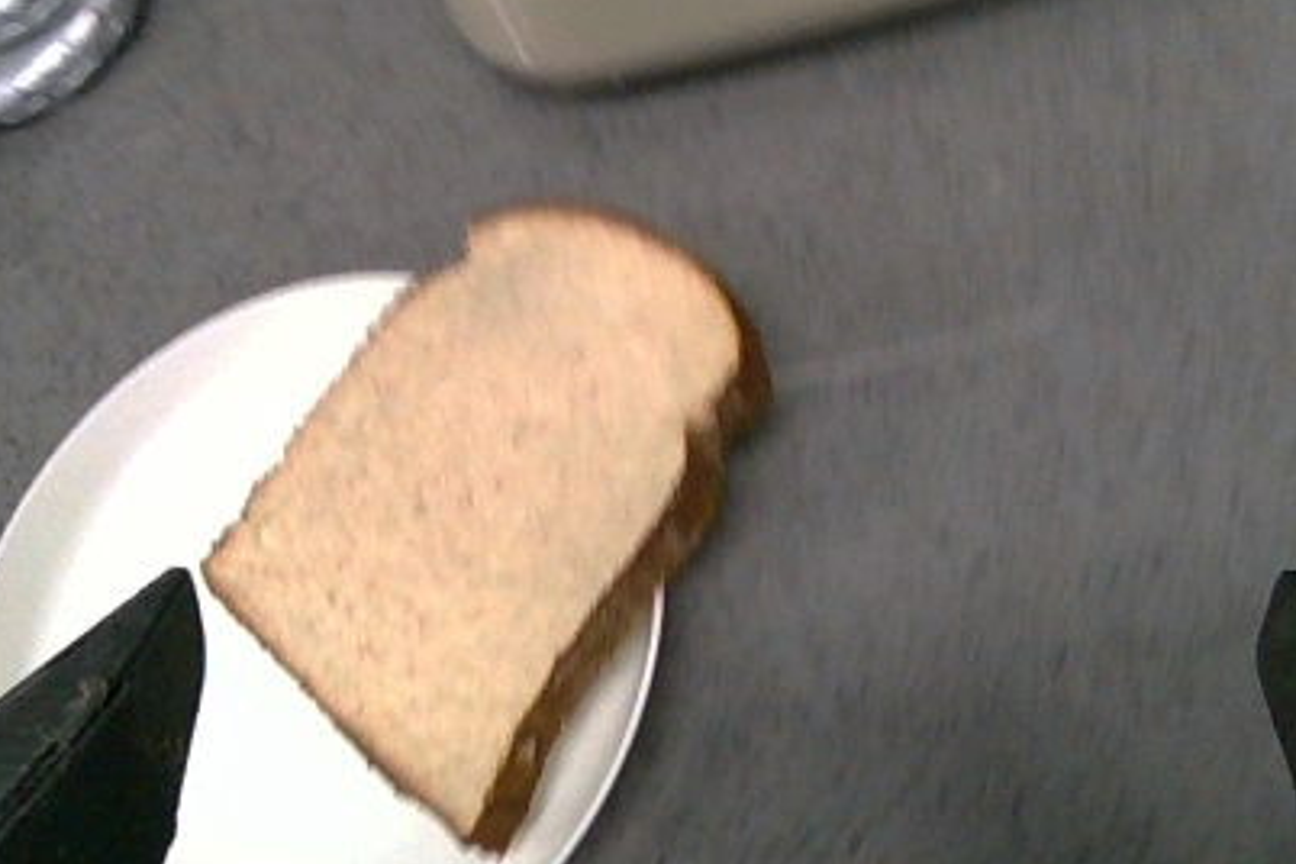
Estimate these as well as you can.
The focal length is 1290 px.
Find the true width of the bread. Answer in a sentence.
My estimate is 133 mm.
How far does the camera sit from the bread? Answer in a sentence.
That's 298 mm.
